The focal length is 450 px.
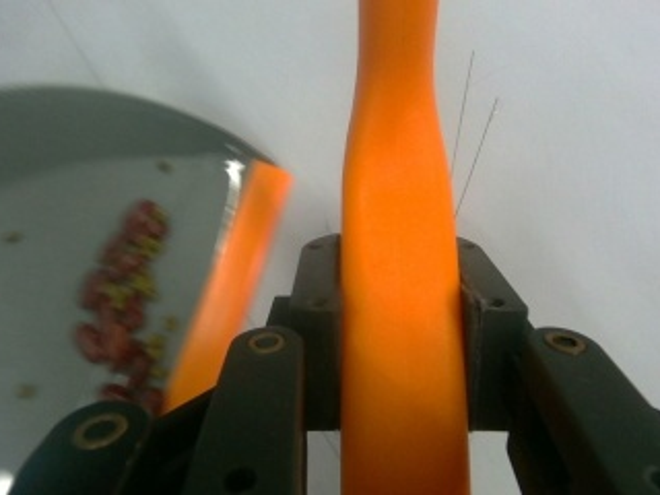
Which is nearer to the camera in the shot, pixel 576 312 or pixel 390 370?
pixel 390 370

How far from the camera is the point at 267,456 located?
5.0 cm

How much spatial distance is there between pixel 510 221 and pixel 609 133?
71mm

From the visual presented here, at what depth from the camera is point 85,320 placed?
17.6cm

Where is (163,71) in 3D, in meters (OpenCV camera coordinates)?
(-0.078, -0.084, 0.215)

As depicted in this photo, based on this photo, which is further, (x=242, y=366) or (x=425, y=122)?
(x=425, y=122)

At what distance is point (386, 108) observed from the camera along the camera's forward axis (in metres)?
0.096

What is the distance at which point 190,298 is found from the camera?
0.585ft

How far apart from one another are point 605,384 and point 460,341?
0.025 meters

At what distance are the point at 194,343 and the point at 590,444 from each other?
143 mm

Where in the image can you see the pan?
(5,186)

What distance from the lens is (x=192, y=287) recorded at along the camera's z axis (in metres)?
0.180

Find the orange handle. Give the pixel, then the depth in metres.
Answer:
(397,207), 0.090 metres

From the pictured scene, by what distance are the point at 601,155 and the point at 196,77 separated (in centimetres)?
19.2

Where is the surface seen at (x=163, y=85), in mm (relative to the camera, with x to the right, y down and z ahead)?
(-77, -76, 212)

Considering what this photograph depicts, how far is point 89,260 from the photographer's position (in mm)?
184

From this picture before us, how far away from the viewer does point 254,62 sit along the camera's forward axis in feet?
0.710

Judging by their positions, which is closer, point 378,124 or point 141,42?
point 378,124

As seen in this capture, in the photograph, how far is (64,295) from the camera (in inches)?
7.05
